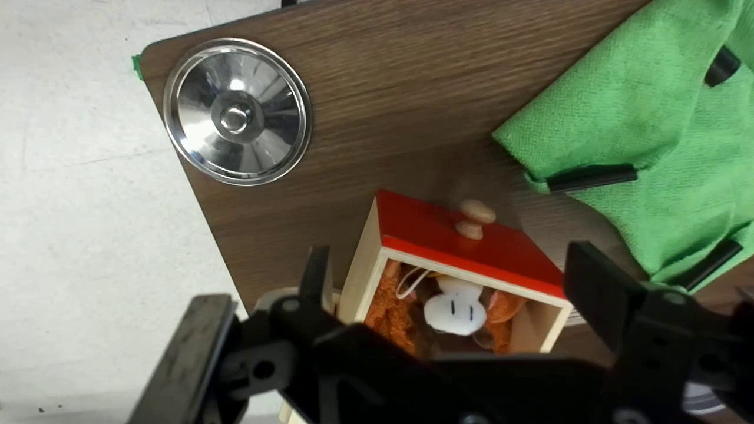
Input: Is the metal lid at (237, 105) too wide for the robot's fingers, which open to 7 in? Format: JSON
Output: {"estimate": false}
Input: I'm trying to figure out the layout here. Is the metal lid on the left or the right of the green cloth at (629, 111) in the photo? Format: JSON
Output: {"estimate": "left"}
